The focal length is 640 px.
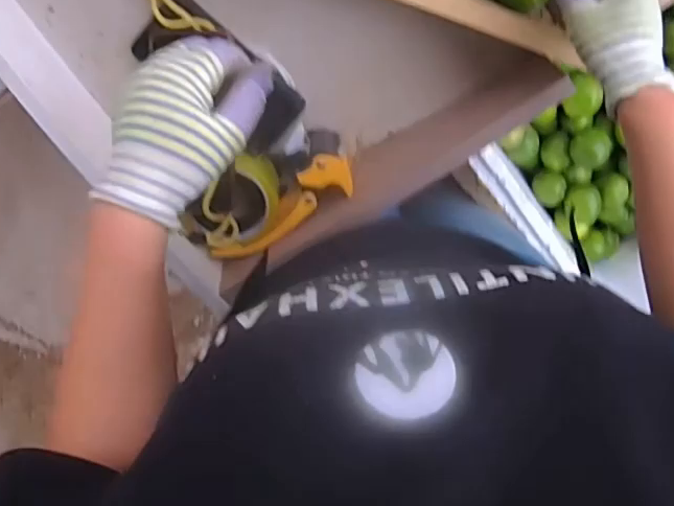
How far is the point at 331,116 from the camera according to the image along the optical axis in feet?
1.978

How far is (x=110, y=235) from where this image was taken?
388mm

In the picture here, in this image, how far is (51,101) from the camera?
0.517m

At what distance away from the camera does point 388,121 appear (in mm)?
607

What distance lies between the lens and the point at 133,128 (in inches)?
15.09

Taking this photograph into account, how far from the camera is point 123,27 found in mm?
541

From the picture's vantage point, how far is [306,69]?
0.578 m
